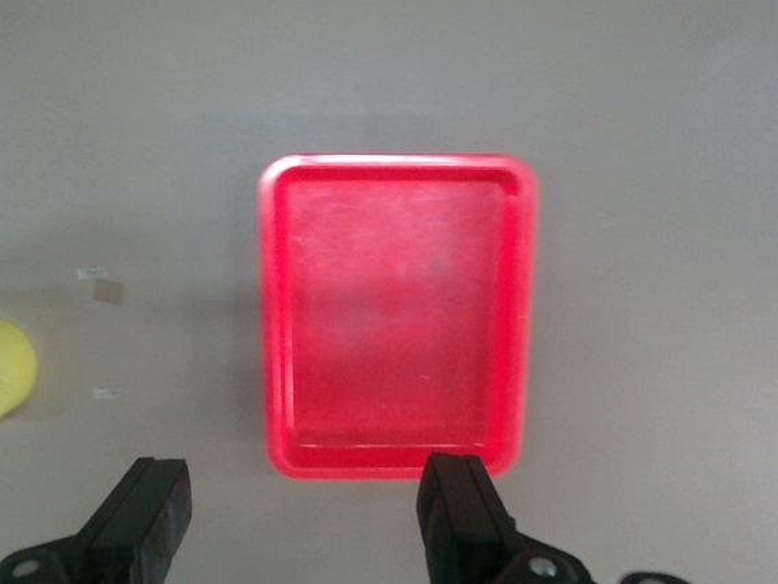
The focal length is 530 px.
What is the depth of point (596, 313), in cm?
55.6
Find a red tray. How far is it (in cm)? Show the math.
Pixel: (397, 167)
Opposite edges: (397, 155), (397, 479)
Size in pixels = 479 - 155 = 324 px
Actual size ≈ 33.1 cm
Distance = focal length · actual size / size in pixels = 530 · 33.1 / 324 = 54.1 cm
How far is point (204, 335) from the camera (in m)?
0.559
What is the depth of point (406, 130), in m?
0.521
